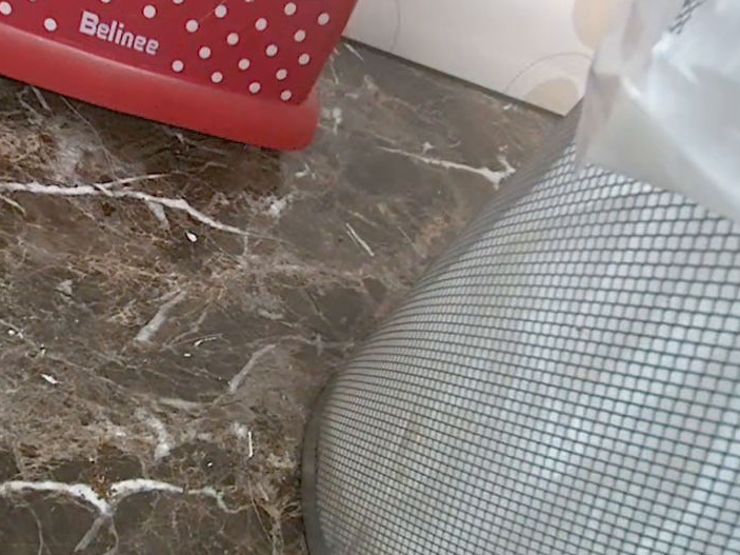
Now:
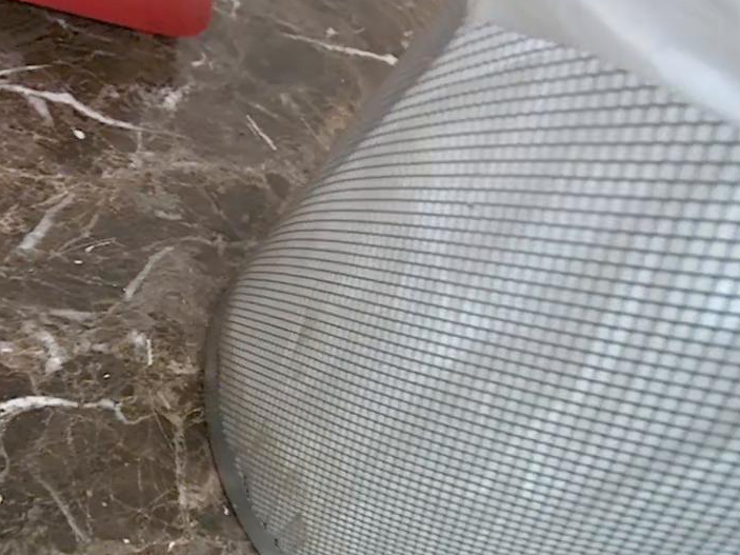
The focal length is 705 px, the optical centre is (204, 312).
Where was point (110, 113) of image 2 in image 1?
[219, 218]
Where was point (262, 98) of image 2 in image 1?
[361, 207]
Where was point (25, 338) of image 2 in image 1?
[137, 424]
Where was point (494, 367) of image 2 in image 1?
[602, 482]
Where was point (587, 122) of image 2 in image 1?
[694, 260]
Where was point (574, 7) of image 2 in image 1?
[679, 162]
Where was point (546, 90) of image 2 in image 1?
[653, 228]
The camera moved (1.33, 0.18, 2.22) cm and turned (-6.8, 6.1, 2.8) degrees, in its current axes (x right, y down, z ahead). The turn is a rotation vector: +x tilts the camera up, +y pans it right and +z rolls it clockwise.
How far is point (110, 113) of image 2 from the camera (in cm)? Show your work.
Same point in image 1: (219, 218)
Lens distortion: small, but non-square pixels can throw off triangulation
Depth ≈ 38.8 cm
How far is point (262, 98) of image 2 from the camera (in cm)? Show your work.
Same point in image 1: (361, 207)
Lens distortion: small, but non-square pixels can throw off triangulation
Depth ≈ 44.6 cm
